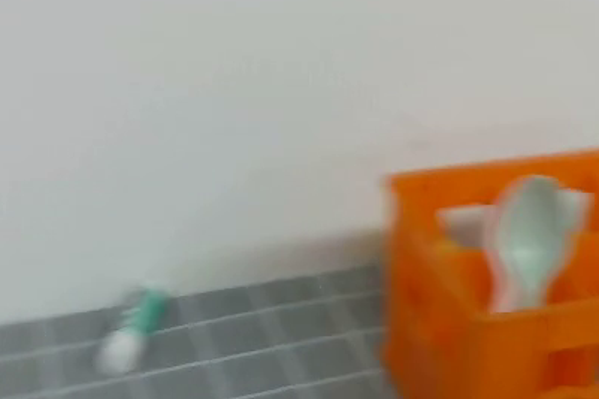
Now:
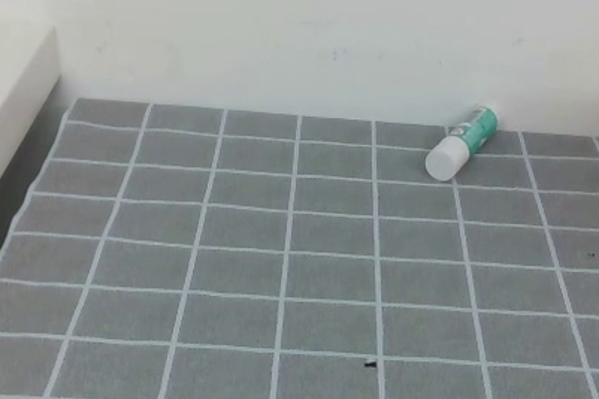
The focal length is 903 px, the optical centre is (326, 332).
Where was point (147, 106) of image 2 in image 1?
out of view
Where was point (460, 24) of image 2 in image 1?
[103, 222]
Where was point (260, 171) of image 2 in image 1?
out of view
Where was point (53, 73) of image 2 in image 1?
out of view
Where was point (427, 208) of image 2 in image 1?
out of view
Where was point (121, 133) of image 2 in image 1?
out of view
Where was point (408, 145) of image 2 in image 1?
[82, 340]
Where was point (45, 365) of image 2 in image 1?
out of view
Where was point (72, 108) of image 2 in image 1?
out of view
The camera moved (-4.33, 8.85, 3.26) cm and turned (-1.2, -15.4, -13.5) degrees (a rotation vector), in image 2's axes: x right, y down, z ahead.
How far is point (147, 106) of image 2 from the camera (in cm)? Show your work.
Same point in image 1: out of view, so can't triangulate
Estimated depth ~ 55.7 cm
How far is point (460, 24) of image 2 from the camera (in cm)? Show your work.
Same point in image 1: (103, 222)
Lens distortion: small
Without the rotation = (103, 222) rotated by (1.2, 15.4, 13.5) degrees = (381, 186)
Shift in y = 186 - 24 = 162 px
Pixels from centre = 186 - 332 = -146 px
Depth = (focal length * move down - pixels from centre * move ahead) / shift = (903 * 8.85 - (-146) * 3.26) / 162 = (7991.55 - (-475.96)) / 162 = 8467.51 / 162 = 52.3 cm
